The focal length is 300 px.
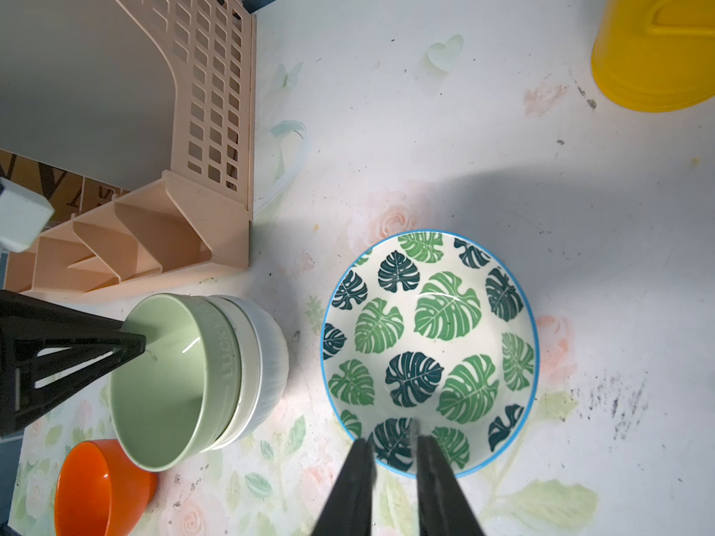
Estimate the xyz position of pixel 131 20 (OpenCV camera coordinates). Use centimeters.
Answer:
(-20.6, -21.3, 30.6)

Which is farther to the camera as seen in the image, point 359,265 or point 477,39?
point 477,39

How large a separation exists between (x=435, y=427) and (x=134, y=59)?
0.399 m

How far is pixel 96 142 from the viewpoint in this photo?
30.3 cm

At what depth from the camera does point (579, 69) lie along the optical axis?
8.82 inches

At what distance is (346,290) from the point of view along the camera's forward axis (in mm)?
195

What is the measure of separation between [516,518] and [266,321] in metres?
0.233

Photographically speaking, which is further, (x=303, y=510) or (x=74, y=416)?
(x=74, y=416)

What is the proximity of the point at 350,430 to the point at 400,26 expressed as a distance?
0.357 metres

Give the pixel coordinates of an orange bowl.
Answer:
(92, 487)

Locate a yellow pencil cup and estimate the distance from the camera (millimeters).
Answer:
(667, 55), 159 millimeters

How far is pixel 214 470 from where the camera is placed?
33.6cm

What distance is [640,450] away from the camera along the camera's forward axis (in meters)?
0.169

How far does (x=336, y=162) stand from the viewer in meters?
0.325

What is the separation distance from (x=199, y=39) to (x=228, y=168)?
127mm

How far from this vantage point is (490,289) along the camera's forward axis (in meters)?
0.168

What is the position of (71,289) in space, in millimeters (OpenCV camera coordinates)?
(-365, 27, 426)

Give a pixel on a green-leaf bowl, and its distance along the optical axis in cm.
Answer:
[431,344], 20.5 cm

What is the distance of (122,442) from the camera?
0.236 metres

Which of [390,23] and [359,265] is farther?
[390,23]
